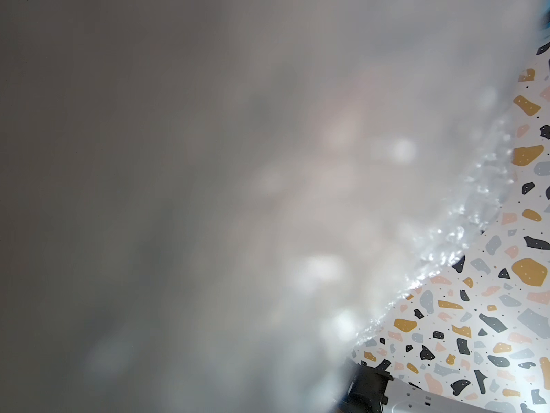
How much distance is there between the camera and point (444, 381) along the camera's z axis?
638 mm

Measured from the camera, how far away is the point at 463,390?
1.990ft

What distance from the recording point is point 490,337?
0.556m

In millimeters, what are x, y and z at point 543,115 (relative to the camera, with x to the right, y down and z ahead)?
(565, -179, 451)

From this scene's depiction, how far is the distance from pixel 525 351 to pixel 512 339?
33mm

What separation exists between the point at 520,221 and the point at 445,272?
0.198 metres

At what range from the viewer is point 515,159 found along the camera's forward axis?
1.588 feet

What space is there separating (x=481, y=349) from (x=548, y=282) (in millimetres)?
226

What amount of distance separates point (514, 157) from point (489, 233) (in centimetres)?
17.2

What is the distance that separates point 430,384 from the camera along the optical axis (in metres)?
0.665

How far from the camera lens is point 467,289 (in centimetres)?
57.1

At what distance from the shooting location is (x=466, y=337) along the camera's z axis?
588mm

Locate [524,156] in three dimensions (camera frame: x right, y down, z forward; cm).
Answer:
(55.1, -10.4, 47.5)

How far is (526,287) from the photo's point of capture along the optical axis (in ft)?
1.644

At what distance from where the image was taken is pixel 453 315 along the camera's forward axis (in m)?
0.598

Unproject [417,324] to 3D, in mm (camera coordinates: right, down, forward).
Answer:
(429, 331, 659)

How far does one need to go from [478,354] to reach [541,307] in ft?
0.621

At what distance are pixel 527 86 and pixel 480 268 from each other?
39.5 centimetres
